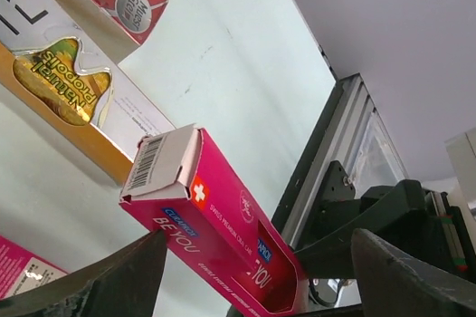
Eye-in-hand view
to get centred horizontally in the frame, the straight pink carton @ column 5, row 270 needs to go right.
The horizontal direction the slanted pink carton @ column 182, row 188 must move in the image to reach the straight pink carton @ column 5, row 270 is left.
The way the slanted pink carton @ column 182, row 188 must go, vertically in the frame, to land at the straight pink carton @ column 5, row 270 is down.
